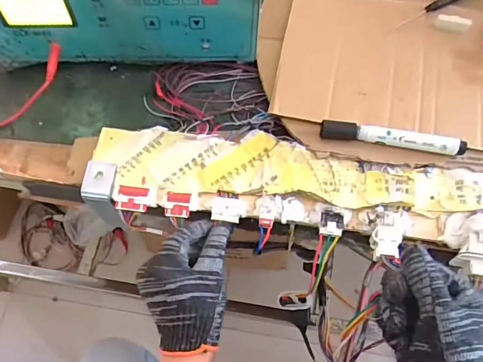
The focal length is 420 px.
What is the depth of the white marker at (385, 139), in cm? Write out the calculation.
Edge pixels: (320, 128), (467, 148)
Physical span across the line of sight ~ 15.0 cm
Span in pixels = sqrt((467 - 320)**2 + (148 - 128)**2) = 148 px
Depth = focal length * physical span / span in pixels = 420 * 15.0 / 148 = 42.6 cm
